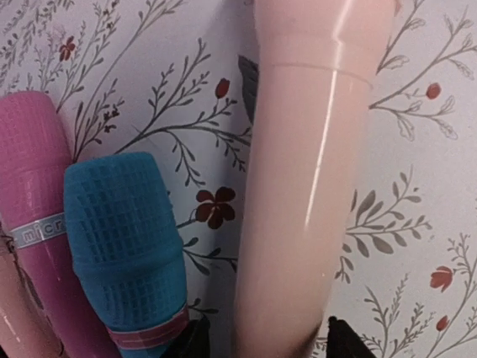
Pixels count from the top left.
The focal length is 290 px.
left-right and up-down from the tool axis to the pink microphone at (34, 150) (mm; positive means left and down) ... [100, -61]
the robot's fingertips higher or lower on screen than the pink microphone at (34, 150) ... lower
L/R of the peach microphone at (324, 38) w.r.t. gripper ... right
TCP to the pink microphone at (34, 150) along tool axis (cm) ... 3.0
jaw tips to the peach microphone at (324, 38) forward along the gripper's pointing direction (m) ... 0.019
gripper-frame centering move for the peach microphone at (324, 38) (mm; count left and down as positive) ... [-15, -94]
